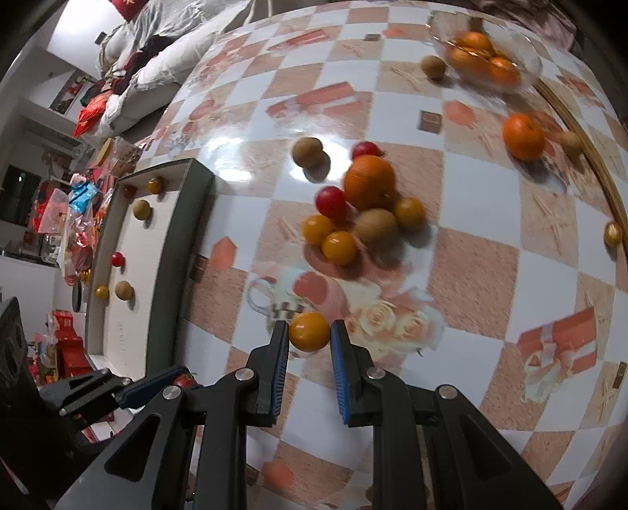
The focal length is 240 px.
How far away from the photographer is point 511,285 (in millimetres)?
119

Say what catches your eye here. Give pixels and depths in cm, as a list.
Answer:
- yellow-orange cherry tomato [309, 332]: 11.4 cm

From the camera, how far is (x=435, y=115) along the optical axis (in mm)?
154

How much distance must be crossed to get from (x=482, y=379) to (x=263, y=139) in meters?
0.28

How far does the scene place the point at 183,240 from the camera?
0.21 m

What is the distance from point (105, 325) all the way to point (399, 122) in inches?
18.30

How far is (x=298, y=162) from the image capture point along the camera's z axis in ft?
0.58

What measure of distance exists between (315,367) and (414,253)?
10.3 centimetres

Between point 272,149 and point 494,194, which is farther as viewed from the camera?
point 272,149

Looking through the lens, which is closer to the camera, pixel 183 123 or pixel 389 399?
pixel 389 399

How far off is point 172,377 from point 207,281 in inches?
3.80

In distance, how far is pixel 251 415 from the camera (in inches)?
2.53

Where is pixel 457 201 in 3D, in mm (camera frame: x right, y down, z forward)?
(105, -46, 141)

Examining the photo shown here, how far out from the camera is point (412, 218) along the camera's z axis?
136mm

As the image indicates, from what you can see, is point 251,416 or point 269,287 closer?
point 251,416

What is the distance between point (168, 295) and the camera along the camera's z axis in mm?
200

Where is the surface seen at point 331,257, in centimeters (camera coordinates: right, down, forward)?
(1.5, -0.7, 15.4)

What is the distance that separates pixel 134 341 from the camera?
23.3 centimetres
